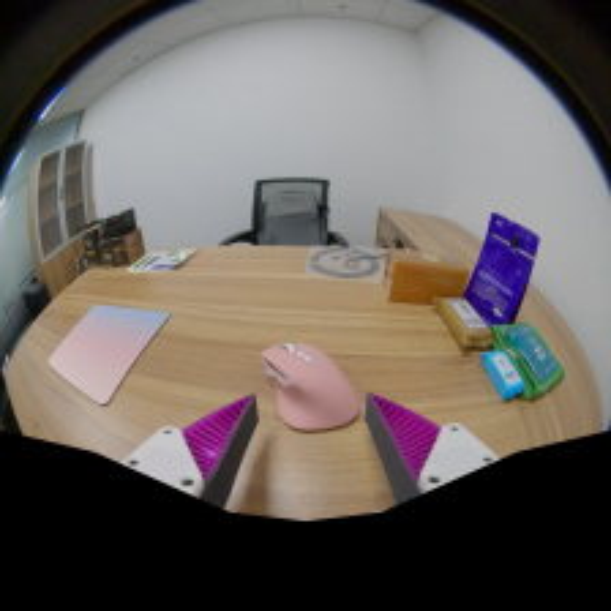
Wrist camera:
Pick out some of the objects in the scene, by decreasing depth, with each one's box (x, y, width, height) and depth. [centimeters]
- black office chair: [218, 177, 131, 71]; 113.9 cm
- colorful paper card: [128, 248, 71, 25]; 58.4 cm
- orange wooden box: [385, 248, 84, 58]; 37.3 cm
- brown snack package: [434, 297, 60, 52]; 29.2 cm
- pink computer mouse: [262, 344, 98, 87]; 20.9 cm

